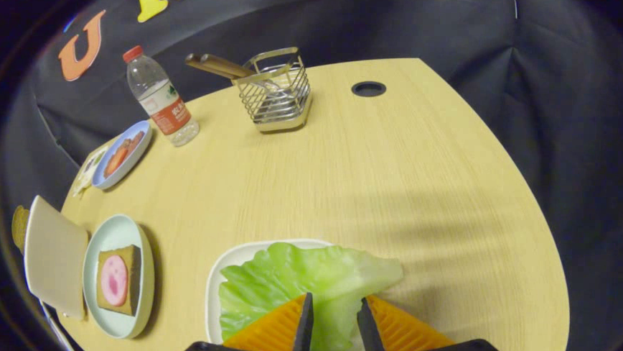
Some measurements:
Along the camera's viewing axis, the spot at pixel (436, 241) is 16 cm out.
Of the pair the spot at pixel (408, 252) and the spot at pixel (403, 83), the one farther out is the spot at pixel (403, 83).
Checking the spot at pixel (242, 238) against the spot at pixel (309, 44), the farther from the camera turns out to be the spot at pixel (309, 44).
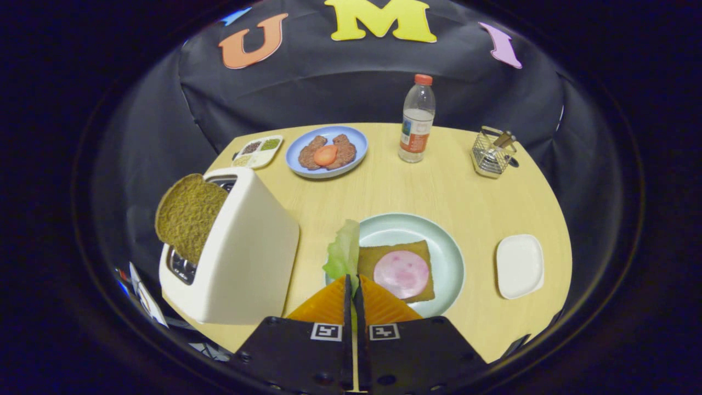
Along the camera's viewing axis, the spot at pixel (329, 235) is 29 cm out.
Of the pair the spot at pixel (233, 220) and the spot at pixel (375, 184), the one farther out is the spot at pixel (375, 184).
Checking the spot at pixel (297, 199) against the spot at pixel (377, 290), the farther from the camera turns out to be the spot at pixel (297, 199).
